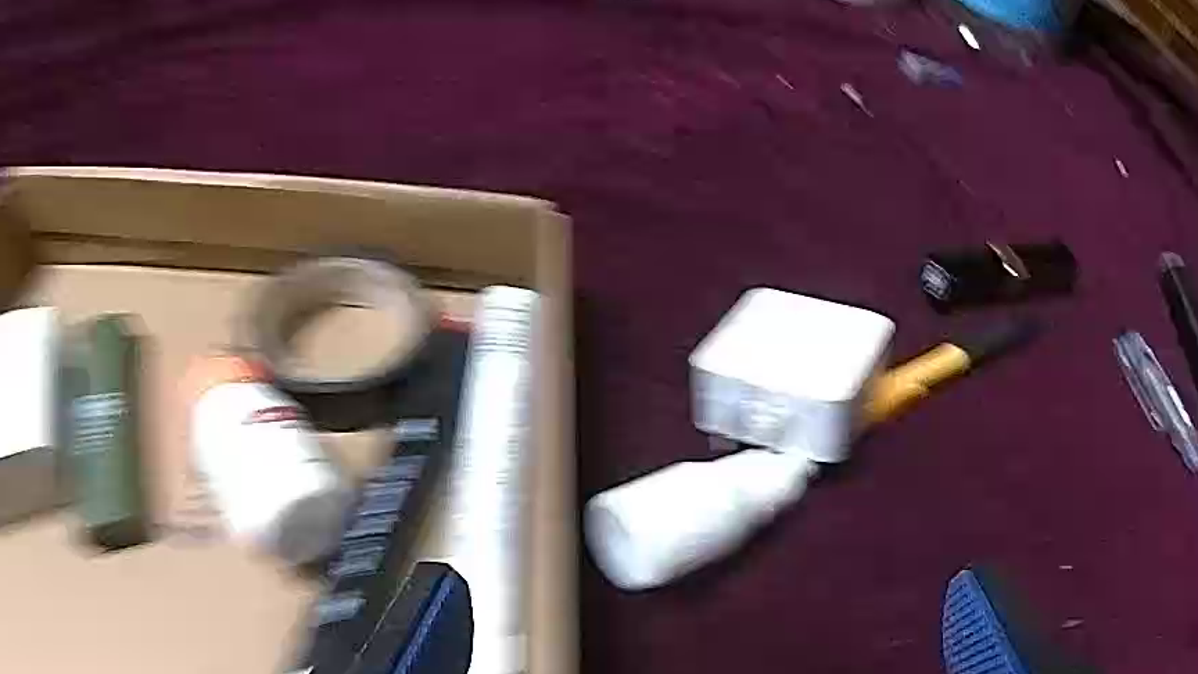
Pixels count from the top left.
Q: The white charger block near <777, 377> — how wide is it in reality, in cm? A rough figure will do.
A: Around 5 centimeters, I'd say.
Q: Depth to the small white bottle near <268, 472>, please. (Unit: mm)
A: The depth is 184 millimeters.
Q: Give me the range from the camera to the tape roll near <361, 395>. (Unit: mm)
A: About 216 millimeters from the camera.
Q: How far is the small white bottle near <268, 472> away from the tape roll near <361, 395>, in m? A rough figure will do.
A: Around 0.04 meters, point to point.
